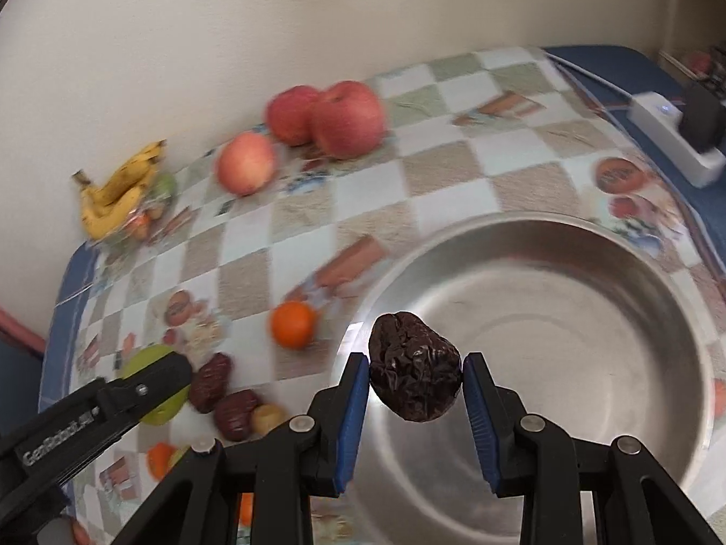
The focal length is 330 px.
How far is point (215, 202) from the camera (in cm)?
34.5
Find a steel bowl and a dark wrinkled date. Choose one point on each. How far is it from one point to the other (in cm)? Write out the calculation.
Steel bowl: at (575, 338), depth ≈ 19.1 cm
Dark wrinkled date: at (414, 375), depth ≈ 11.3 cm
Difference in the image plane ≈ 10.4 cm
Depth difference = 19.1 - 11.3 = 7.8 cm
Straight-line distance = √(difference in the image plane² + depth difference²) = √(10.4² + 7.8²) = 13.0 cm
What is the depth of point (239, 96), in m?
0.36
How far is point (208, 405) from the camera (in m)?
0.20
